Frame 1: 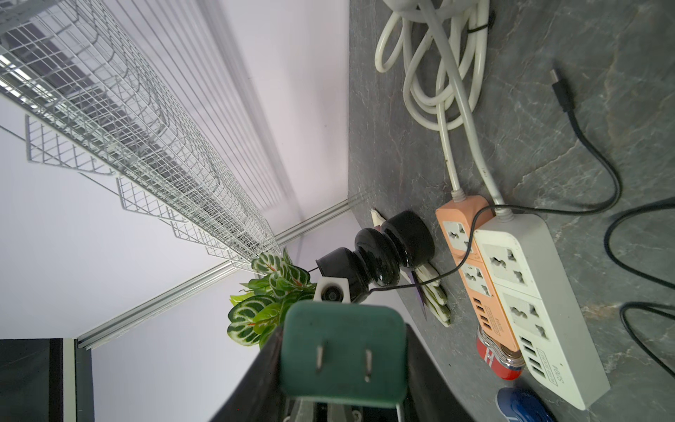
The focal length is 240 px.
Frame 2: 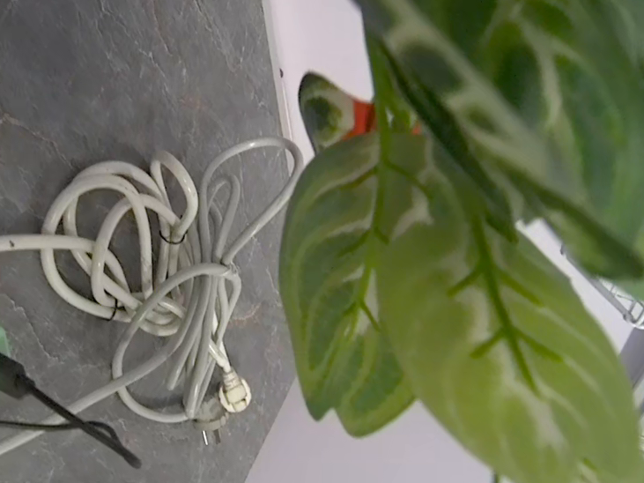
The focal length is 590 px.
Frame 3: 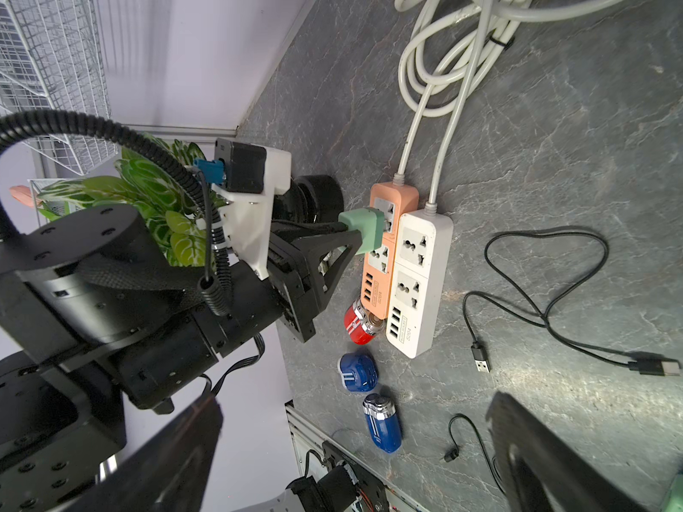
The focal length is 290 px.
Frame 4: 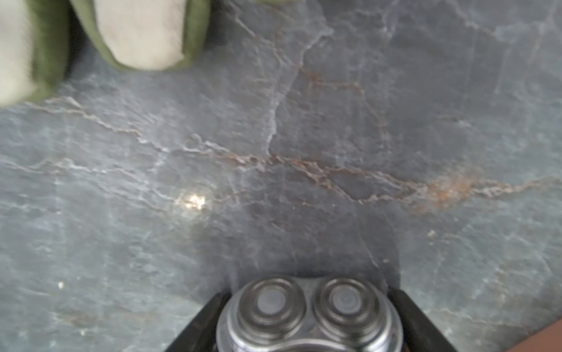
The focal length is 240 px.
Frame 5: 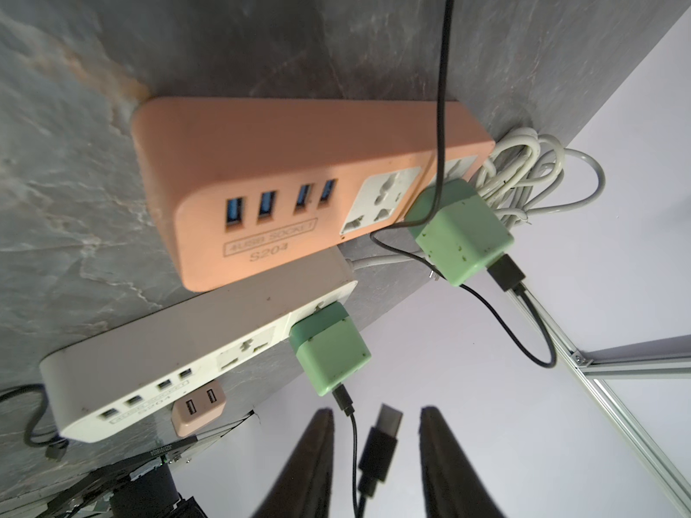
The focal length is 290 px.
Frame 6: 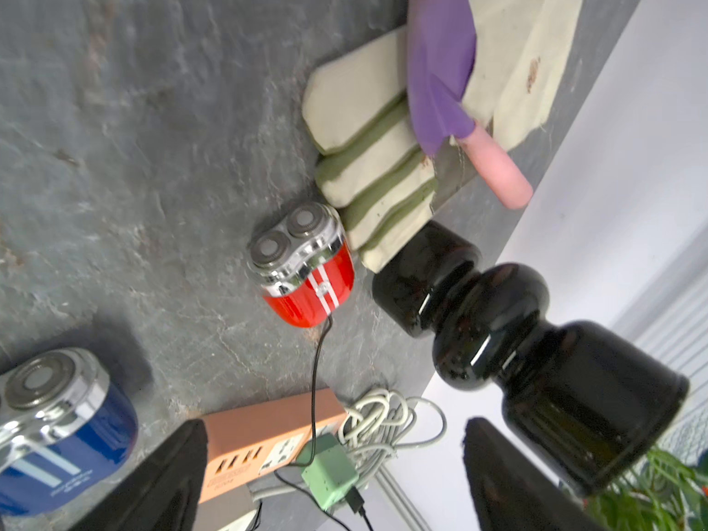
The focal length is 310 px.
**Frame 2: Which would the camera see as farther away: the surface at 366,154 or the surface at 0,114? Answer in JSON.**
{"estimate": "surface at 0,114"}

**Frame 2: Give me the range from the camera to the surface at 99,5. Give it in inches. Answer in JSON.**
{"estimate_in": 12.6}

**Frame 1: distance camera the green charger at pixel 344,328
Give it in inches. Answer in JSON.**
{"estimate_in": 3.0}

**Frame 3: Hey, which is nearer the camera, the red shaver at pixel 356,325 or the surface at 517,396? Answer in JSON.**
{"estimate": "surface at 517,396"}

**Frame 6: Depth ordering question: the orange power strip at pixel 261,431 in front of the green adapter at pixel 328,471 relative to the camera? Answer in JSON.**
{"estimate": true}

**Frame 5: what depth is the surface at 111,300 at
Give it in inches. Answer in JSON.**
{"estimate_in": 5.1}

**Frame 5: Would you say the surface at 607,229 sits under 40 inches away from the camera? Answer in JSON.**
{"estimate": true}

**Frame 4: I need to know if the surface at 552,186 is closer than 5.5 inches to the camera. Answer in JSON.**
{"estimate": true}

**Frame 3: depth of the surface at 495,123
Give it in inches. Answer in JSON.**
{"estimate_in": 9.6}

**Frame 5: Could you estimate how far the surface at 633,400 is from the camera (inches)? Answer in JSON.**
{"estimate_in": 24.5}

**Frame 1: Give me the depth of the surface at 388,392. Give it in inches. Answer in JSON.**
{"estimate_in": 2.8}

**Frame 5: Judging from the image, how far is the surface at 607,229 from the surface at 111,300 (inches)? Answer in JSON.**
{"estimate_in": 26.1}

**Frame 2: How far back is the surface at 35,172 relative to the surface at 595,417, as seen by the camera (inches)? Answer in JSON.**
{"estimate_in": 8.4}

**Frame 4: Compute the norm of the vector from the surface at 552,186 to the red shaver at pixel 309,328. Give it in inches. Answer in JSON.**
{"estimate_in": 3.6}

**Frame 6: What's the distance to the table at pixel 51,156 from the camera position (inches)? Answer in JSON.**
{"estimate_in": 3.6}

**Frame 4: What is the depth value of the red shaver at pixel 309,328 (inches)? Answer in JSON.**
{"estimate_in": 2.8}

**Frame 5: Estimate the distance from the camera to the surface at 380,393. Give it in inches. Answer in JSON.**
{"estimate_in": 28.2}

